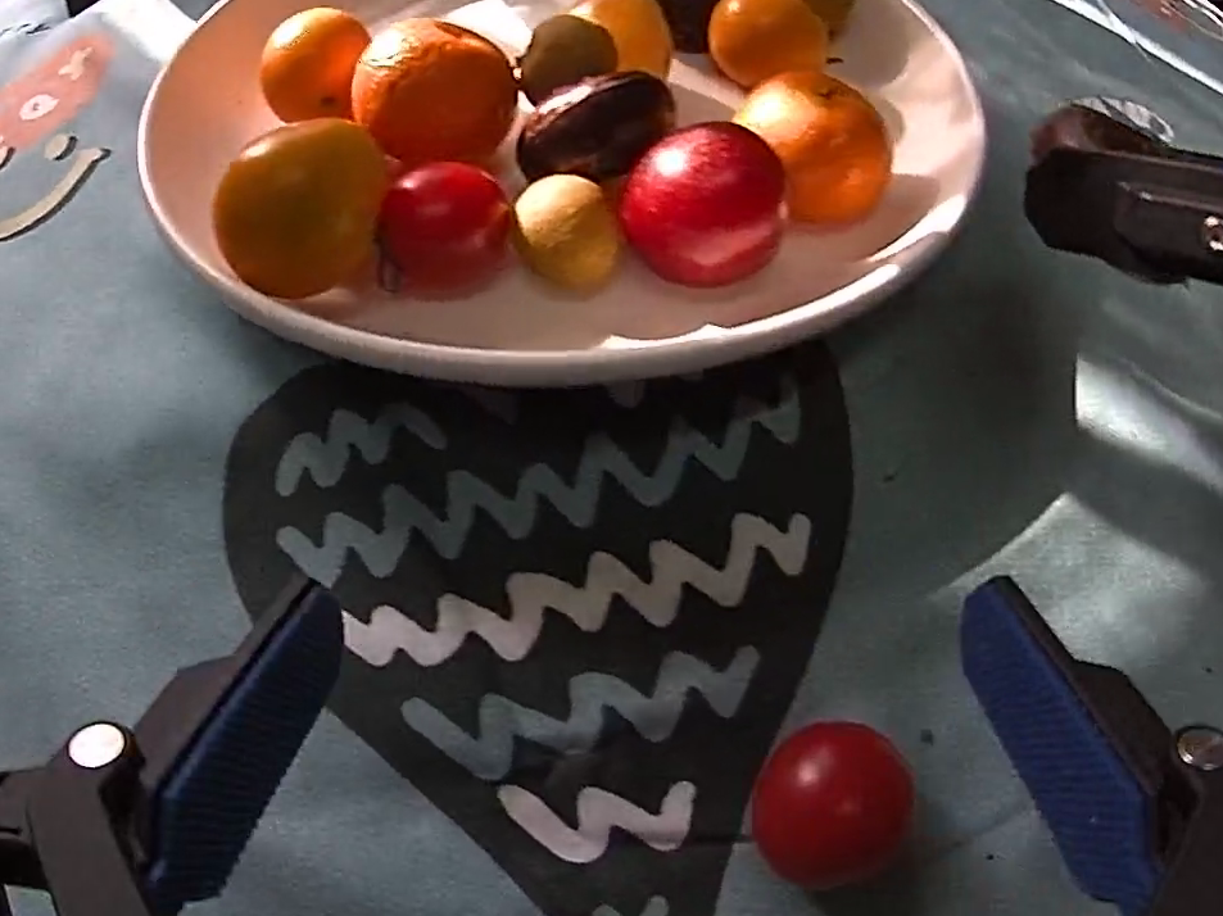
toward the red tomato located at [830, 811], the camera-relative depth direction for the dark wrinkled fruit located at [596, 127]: closer
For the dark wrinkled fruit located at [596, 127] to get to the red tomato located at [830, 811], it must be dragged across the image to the right.
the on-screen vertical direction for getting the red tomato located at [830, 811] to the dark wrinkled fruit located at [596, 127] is up
